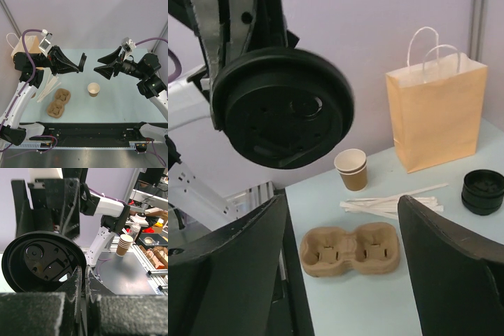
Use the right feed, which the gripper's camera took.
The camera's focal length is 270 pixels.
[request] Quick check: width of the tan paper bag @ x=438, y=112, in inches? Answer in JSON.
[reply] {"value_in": 9}
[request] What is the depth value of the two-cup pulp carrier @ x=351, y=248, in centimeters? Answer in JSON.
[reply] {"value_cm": 58}
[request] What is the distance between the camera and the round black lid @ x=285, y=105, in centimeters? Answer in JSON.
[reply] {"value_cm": 16}
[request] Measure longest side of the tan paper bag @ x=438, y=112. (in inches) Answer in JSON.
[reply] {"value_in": 13}
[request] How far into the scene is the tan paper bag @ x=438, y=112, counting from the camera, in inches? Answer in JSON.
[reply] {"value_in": 27}
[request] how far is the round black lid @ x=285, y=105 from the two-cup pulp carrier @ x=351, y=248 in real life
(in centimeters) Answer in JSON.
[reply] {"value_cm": 47}
